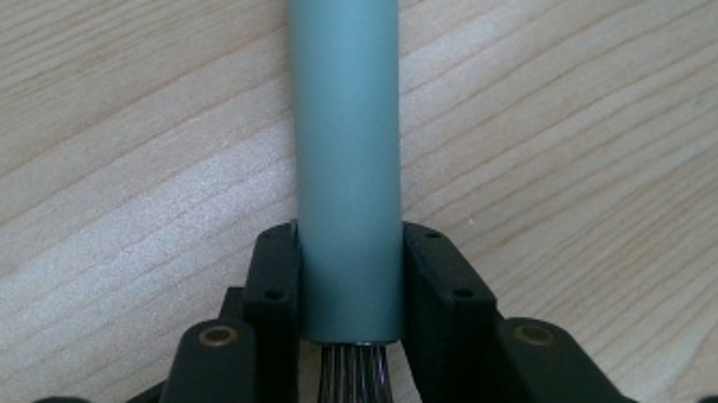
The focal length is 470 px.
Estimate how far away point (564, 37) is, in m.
0.122
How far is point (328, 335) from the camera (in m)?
0.087
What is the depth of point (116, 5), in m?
0.116
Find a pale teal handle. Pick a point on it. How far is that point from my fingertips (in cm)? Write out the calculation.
Where the fingertips would meet: at (340, 266), depth ≈ 11.4 cm
Pale teal handle: at (341, 20), depth ≈ 8.3 cm
Ahead = object depth - fingertip depth = 8.3 - 11.4 = -3.1 cm
Right of the fingertips ≈ -0.2 cm
Down from the fingertips ≈ -4.6 cm
Distance = sqrt(ahead^2 + right^2 + down^2) = sqrt((-3.1)^2 + (-0.2)^2 + (-4.6)^2) = 5.6 cm
